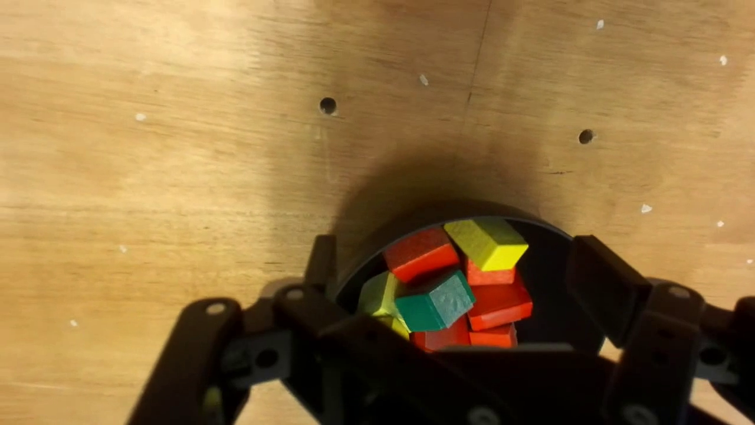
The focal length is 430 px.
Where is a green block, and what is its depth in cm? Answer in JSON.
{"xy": [433, 303], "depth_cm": 24.6}
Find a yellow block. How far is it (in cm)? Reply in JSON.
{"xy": [486, 236], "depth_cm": 23.2}
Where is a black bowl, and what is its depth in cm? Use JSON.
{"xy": [559, 323], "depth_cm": 29.0}
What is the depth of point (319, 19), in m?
0.224
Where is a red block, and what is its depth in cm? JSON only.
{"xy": [423, 254], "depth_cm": 24.7}
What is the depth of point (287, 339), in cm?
11.1
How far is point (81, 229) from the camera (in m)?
0.264
